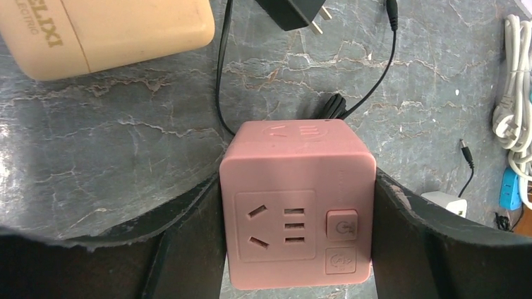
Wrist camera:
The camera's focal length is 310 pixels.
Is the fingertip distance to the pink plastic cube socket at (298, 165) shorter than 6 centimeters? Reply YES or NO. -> YES
